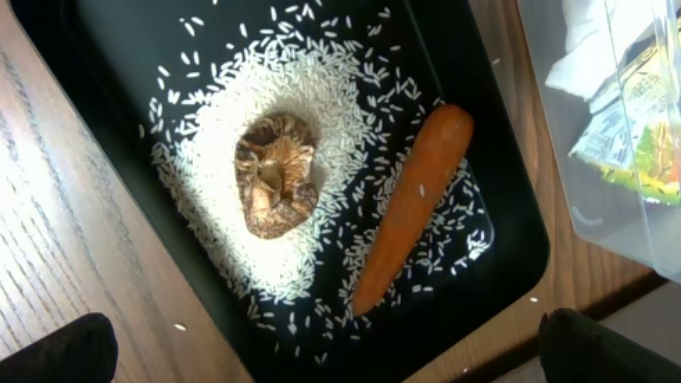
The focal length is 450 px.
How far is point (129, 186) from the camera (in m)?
0.21
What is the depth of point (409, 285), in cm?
29.3
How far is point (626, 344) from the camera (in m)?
0.07
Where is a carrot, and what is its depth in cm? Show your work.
Position in the image: (434, 156)
Opposite edges: (355, 315), (459, 107)
Span in the image = √((459 - 355)² + (315 - 107)²) = 233 px
Actual span ≈ 13.7 cm
Depth = focal length · actual span / span in the image = 450 · 13.7 / 233 = 26.5 cm
